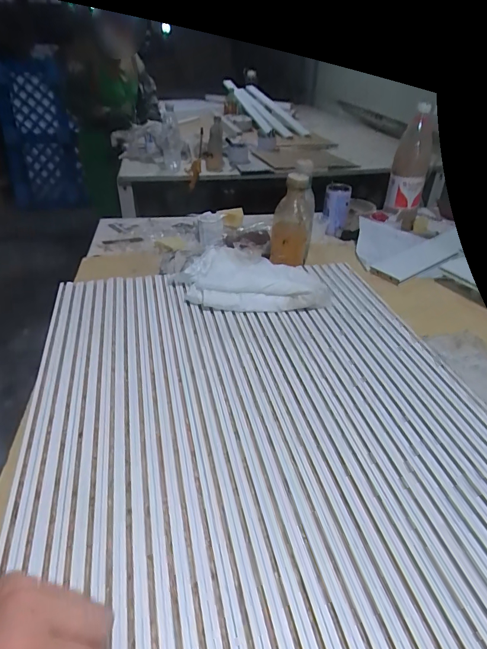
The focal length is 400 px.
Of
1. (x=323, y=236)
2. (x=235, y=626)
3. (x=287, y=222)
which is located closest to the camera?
(x=235, y=626)

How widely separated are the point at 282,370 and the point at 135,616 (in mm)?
298

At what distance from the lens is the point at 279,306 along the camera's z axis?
586 millimetres

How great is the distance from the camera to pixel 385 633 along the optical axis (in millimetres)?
281

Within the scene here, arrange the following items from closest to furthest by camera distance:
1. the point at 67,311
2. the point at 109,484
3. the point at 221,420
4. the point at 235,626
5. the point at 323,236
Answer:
the point at 235,626 < the point at 109,484 < the point at 221,420 < the point at 67,311 < the point at 323,236

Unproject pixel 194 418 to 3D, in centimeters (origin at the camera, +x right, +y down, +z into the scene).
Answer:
(-5.4, 10.4, 43.3)

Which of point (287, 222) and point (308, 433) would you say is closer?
point (308, 433)

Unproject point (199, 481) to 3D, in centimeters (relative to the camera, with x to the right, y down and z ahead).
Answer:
(-4.1, 14.9, 37.4)

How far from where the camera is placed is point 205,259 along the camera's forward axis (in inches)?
24.69

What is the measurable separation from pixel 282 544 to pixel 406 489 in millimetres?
136

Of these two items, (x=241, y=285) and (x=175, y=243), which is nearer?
(x=241, y=285)

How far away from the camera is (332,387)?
0.490 metres

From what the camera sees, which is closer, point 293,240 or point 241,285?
point 241,285

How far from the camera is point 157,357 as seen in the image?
20.02 inches

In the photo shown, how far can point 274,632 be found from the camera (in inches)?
10.99

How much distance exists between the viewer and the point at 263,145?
1.715m

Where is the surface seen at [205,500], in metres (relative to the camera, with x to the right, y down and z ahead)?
(-0.034, 0.159, 0.358)

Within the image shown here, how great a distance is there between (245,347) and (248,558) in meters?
0.272

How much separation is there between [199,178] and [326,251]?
0.631 metres

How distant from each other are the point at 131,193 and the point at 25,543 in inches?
49.35

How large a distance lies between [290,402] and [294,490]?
114 millimetres

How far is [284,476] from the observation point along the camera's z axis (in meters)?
0.382

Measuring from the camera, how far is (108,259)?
36.06 inches
